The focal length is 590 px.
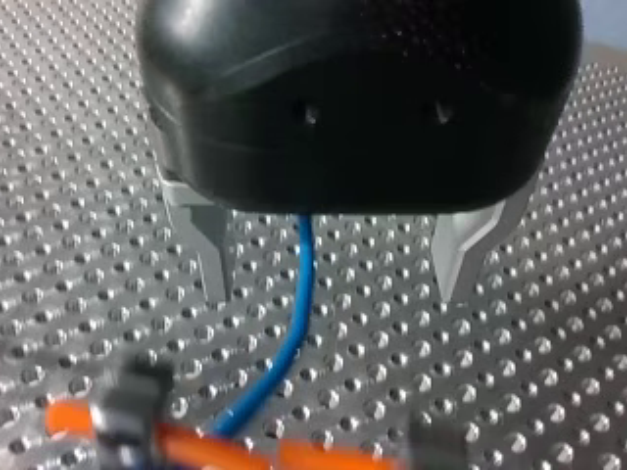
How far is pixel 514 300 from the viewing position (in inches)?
12.85

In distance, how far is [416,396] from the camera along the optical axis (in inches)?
10.39

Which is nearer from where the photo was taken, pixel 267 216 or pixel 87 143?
pixel 267 216

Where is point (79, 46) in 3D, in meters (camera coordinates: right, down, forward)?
(-0.184, -0.148, 0.466)

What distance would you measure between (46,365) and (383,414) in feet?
0.472

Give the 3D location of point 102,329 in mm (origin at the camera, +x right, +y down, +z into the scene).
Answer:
(-94, 43, 263)

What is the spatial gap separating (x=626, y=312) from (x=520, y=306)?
6.1cm

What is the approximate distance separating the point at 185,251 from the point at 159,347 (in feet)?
0.210

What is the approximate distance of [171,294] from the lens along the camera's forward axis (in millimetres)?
289

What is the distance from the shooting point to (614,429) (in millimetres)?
268

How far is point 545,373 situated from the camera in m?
0.286

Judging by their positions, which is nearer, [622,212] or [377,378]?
[377,378]

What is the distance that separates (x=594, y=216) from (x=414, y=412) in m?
0.214

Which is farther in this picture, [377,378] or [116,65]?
[116,65]

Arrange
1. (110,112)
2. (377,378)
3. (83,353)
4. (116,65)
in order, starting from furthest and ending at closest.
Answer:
(116,65) > (110,112) > (377,378) > (83,353)

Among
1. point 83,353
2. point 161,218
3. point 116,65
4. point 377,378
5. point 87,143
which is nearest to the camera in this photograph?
point 83,353

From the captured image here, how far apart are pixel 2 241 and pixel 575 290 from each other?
30.5 cm

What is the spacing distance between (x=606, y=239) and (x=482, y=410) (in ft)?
0.565

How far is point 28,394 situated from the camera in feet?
0.763

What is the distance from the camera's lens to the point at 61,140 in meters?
0.367

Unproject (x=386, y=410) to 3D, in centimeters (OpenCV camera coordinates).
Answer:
(3.1, 7.5, 25.6)

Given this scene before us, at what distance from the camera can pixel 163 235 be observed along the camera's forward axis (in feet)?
1.047

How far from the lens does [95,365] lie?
24.8cm
